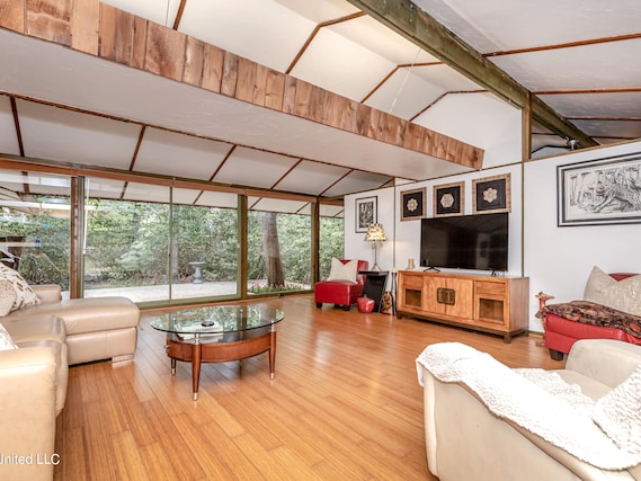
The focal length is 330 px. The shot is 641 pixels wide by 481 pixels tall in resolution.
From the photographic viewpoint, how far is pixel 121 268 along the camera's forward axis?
212 inches

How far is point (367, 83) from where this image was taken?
14.0ft

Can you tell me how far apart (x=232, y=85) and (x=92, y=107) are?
48.9 inches

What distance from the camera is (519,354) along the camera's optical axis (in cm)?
331

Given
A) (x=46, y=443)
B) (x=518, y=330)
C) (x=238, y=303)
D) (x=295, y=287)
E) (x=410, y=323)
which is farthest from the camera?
(x=295, y=287)

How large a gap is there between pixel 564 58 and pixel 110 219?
20.3 feet

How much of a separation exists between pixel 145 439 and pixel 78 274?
418 cm

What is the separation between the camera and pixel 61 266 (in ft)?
16.2

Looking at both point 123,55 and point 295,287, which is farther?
point 295,287

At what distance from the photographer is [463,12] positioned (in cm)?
251

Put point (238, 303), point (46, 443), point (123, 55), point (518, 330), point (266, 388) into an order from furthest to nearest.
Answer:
point (238, 303) > point (518, 330) > point (266, 388) > point (123, 55) > point (46, 443)

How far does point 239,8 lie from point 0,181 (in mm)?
4325

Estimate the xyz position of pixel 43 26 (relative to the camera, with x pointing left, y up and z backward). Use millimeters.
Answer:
(1514, 1169, -1807)

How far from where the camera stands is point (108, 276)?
529 centimetres

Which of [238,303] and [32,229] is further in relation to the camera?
[238,303]

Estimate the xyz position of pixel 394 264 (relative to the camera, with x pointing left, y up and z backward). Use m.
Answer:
(-1.33, -0.42, -5.88)

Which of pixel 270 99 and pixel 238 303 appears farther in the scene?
pixel 238 303

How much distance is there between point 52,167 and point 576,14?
617 centimetres

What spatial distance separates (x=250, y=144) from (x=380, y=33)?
1.73 metres

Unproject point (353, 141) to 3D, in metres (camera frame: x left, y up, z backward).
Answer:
(-0.34, 1.03, -3.43)

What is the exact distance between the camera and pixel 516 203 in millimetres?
4272

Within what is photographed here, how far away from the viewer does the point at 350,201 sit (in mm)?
6837

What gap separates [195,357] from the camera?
7.48 ft
